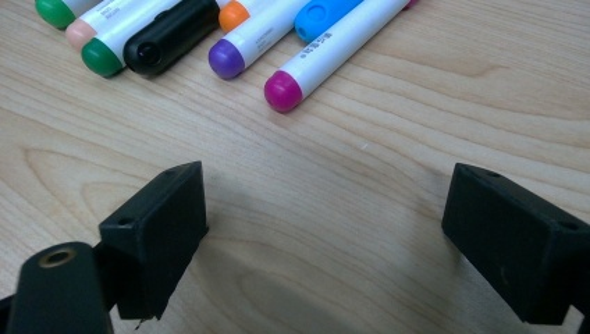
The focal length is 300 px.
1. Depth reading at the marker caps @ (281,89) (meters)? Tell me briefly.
Estimated at 0.11 m.
